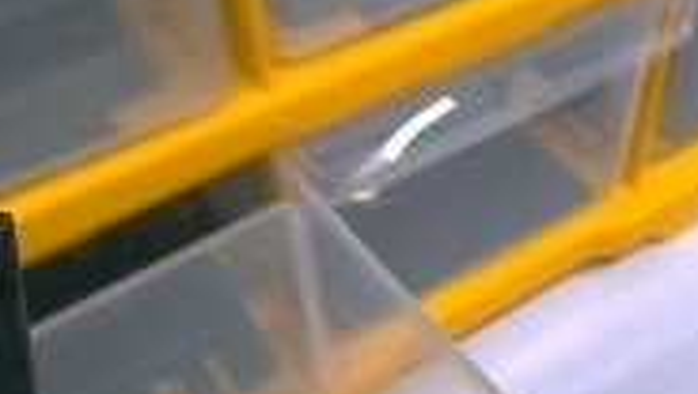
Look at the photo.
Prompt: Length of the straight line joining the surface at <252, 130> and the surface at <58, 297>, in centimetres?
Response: around 5.3 centimeters

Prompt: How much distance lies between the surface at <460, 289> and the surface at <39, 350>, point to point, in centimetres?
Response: around 13.1 centimeters

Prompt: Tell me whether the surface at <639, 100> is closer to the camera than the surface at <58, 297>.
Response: no

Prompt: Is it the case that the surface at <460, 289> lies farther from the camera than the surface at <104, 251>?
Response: yes

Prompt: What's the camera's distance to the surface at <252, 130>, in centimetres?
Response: around 16.9 centimeters

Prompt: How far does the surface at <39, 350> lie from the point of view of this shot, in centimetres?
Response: around 15.7 centimeters

